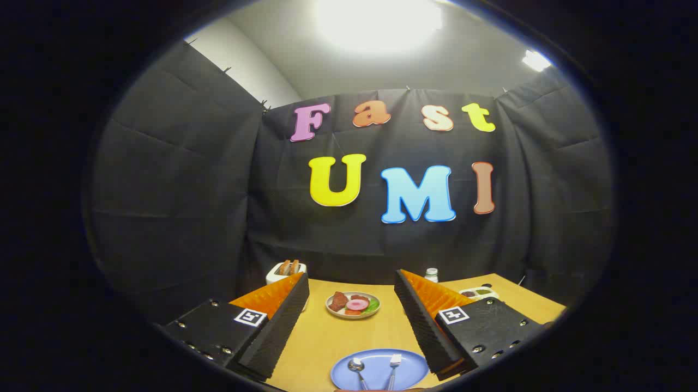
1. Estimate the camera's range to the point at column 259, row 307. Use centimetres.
8.0 centimetres
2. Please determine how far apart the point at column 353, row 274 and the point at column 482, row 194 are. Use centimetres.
78.2 centimetres
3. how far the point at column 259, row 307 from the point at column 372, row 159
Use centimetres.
84.3 centimetres
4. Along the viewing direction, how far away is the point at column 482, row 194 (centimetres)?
70.3 centimetres
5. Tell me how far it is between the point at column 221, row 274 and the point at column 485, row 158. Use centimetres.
158.4 centimetres
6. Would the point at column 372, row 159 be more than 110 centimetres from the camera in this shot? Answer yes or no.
no
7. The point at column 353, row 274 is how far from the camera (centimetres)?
81.9 centimetres
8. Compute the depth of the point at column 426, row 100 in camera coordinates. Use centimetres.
80.1 centimetres
